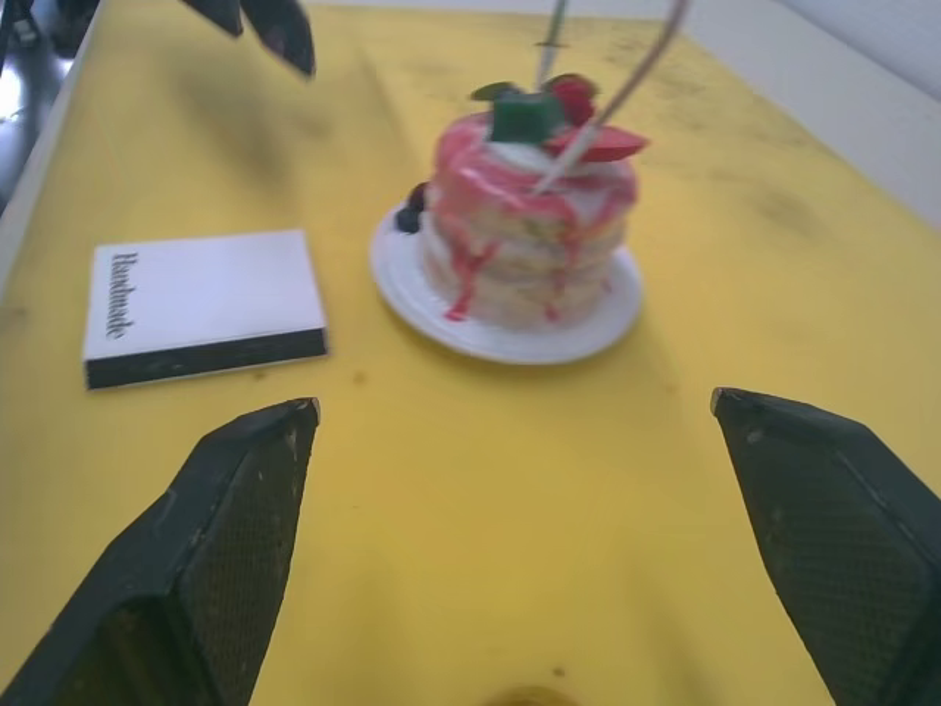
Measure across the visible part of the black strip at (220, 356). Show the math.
Real size ≈ 8.4 cm
Edges: (85, 375), (326, 342)
Size in pixels = √((326 - 85)² + (375 - 342)²) = 243 px
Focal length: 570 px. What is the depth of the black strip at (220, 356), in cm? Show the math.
Distance from the camera = focal length · real size / size in pixels = 570 · 8.4 / 243 = 19.7 cm
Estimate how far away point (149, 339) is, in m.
0.209
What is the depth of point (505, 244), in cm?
20.1
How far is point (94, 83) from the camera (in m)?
0.331
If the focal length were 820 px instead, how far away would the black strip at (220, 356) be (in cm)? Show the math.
Distance from the camera = focal length · real size / size in pixels = 820 · 8.4 / 243 = 28.3 cm
